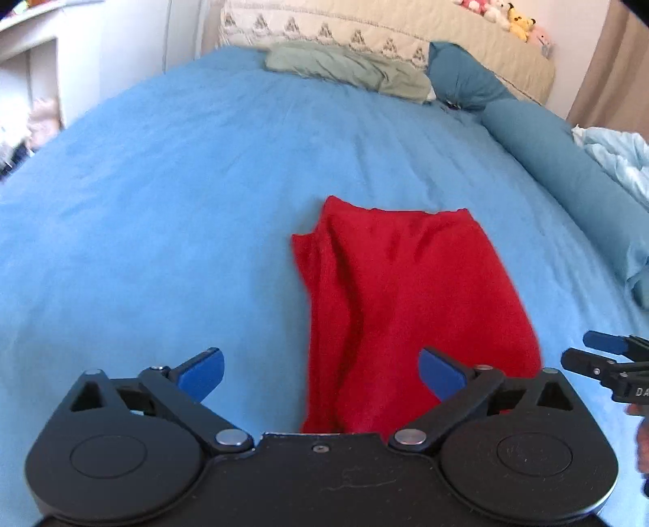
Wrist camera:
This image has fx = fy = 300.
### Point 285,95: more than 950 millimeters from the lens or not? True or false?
false

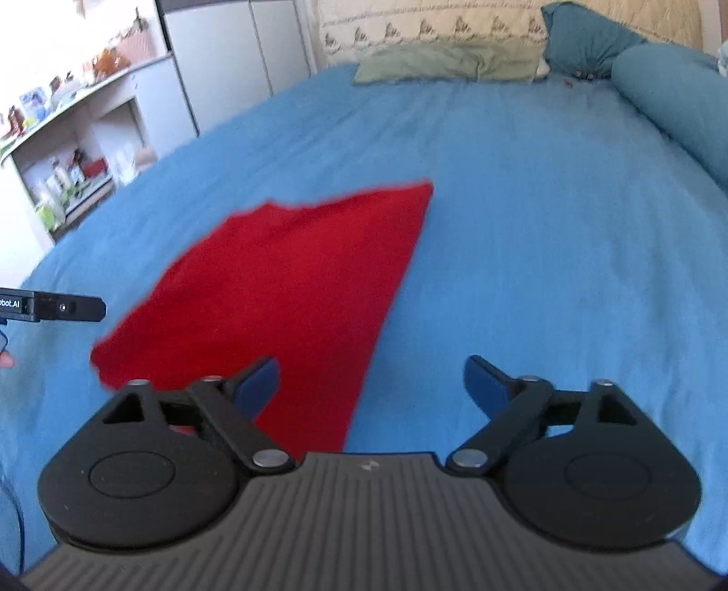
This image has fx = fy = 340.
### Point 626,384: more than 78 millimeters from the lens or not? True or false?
true

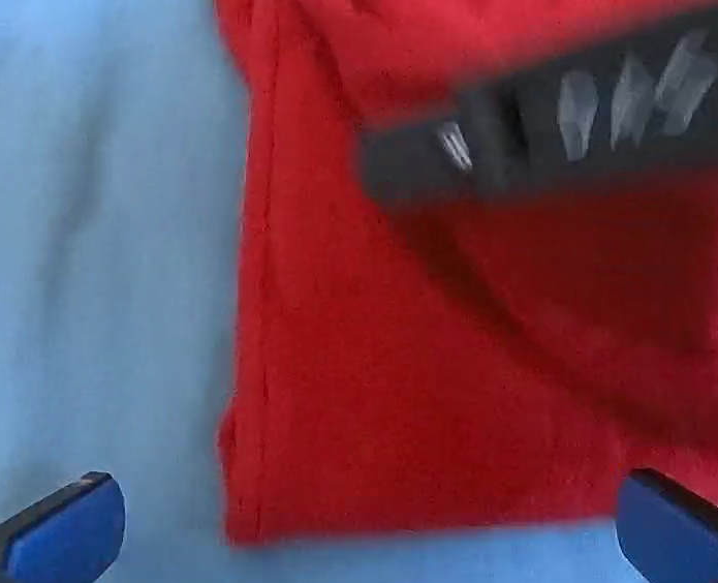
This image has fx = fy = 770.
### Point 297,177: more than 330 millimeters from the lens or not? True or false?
false

